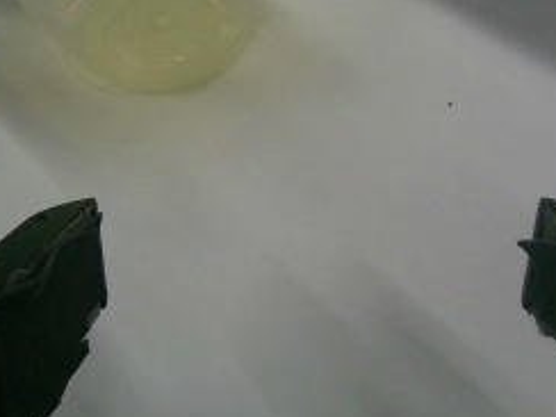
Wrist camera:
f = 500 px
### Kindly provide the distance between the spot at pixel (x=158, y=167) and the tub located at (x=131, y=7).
approx. 7.8 cm

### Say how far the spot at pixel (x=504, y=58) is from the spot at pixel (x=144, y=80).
approx. 12.9 cm

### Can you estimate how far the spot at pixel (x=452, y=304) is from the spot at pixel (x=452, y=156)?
approx. 4.9 cm

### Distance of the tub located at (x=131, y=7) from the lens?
approx. 19.4 cm

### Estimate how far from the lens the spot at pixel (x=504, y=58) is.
approx. 17.6 cm

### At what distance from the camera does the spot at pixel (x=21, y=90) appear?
approx. 17.7 cm

